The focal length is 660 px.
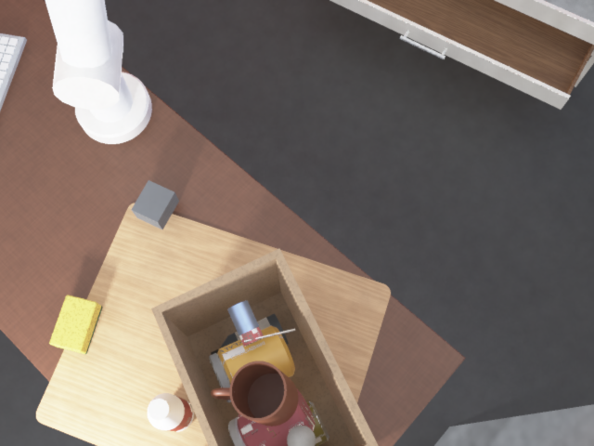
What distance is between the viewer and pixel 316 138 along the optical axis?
2035 mm

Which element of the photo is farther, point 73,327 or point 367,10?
point 367,10

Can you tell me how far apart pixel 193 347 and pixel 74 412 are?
0.222 metres

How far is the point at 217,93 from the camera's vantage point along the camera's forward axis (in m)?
2.091

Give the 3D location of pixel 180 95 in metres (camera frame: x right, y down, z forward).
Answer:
(-0.369, -0.404, 2.090)

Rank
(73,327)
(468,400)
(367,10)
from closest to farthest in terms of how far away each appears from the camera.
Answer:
1. (73,327)
2. (468,400)
3. (367,10)

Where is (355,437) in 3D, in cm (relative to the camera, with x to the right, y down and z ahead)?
(8.8, 32.6, 101.4)

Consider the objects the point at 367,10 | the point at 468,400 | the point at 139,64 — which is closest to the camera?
the point at 468,400

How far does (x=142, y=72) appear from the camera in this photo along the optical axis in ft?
6.953

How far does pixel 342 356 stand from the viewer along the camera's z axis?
1119 mm

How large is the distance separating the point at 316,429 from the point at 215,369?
18.4 centimetres

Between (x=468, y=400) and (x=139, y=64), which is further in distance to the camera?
(x=139, y=64)

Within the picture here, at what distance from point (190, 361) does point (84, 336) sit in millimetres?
217

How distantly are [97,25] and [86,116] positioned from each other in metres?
0.294

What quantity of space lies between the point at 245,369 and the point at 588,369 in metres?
1.268

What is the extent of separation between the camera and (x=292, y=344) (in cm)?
112.3

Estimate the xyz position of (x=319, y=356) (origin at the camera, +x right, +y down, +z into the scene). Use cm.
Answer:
(3.3, 19.5, 97.4)

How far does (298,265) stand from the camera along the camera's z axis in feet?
3.840

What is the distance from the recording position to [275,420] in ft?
2.903

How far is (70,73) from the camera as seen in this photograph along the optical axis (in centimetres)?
104.8

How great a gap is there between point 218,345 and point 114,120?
0.460 m

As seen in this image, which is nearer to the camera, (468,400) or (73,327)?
(73,327)

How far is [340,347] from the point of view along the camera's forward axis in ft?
3.687
